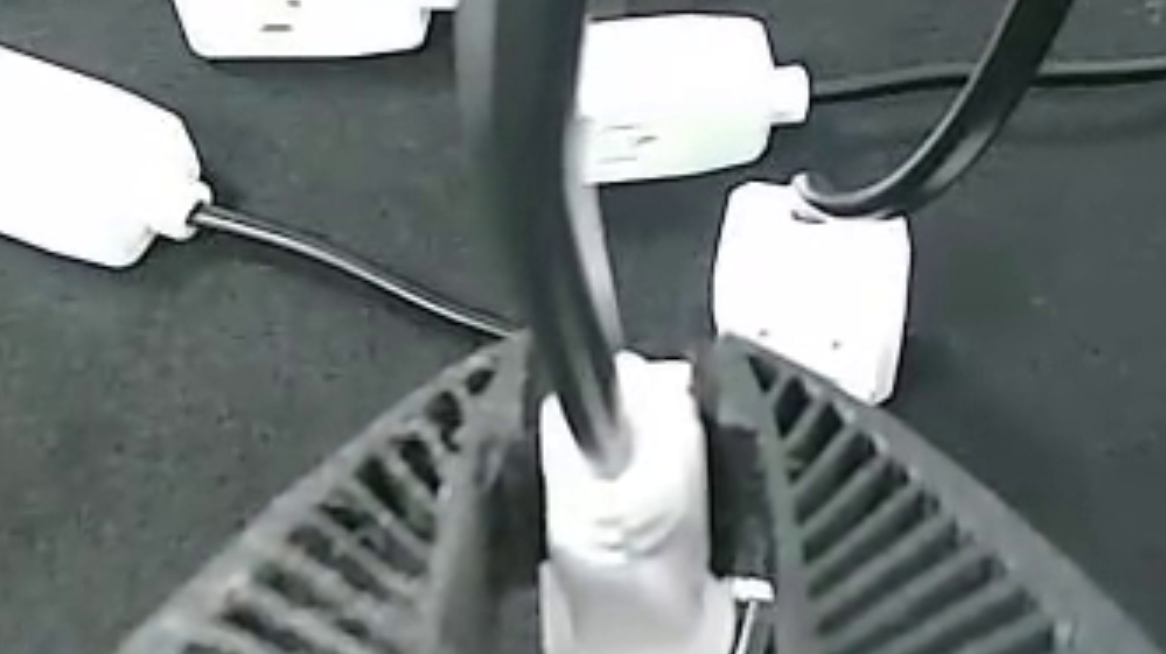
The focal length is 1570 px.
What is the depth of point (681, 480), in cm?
12.2
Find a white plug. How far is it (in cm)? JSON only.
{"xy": [621, 561], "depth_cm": 12.3}
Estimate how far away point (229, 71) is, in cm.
30.7
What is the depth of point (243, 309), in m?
0.279
